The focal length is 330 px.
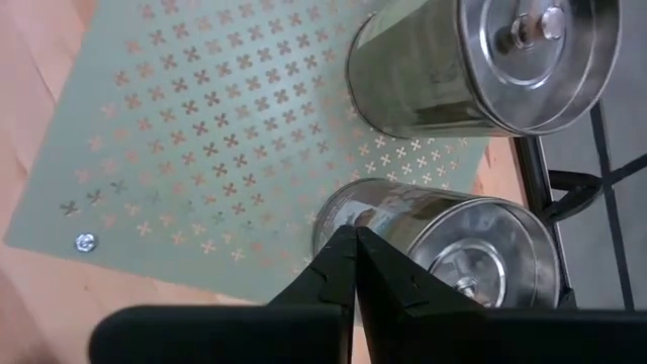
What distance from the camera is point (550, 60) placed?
0.115 m

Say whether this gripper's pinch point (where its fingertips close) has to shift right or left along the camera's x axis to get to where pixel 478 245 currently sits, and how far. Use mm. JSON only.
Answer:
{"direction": "right", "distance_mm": 46}

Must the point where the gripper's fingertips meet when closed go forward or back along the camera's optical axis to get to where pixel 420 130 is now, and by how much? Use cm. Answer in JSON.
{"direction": "forward", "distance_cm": 5.1}

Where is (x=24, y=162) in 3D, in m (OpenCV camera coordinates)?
(-0.245, -0.017, 0.266)

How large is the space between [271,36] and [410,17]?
0.075 metres

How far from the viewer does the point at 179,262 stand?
0.168 meters

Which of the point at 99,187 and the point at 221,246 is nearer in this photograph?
the point at 99,187

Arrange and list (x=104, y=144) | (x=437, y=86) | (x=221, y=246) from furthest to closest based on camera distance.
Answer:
(x=221, y=246)
(x=104, y=144)
(x=437, y=86)

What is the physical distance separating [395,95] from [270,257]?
0.108 m

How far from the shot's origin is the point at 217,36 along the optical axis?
16.0 centimetres

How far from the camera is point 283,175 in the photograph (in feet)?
0.585

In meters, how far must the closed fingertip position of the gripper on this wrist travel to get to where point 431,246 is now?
0.026

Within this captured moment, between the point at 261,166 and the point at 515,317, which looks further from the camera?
the point at 261,166

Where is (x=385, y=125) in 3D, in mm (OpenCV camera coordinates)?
(34, -32, 179)

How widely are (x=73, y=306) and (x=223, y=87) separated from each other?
0.265m

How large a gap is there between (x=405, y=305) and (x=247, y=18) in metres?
0.157

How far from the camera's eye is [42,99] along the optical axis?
265 millimetres

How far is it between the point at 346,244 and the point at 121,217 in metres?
0.124

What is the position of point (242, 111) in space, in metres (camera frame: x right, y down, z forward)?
(-0.042, -0.037, 0.169)

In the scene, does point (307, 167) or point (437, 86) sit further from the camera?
point (307, 167)

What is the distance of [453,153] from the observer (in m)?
0.210

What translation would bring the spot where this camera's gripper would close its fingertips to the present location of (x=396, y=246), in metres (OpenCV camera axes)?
(0.015, 0.004, 0.006)

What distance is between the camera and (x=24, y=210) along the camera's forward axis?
0.470 ft

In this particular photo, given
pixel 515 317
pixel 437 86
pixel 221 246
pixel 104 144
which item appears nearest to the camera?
pixel 515 317

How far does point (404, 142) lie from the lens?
200mm

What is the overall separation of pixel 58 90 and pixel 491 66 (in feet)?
1.047

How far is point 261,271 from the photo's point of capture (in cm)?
18.2
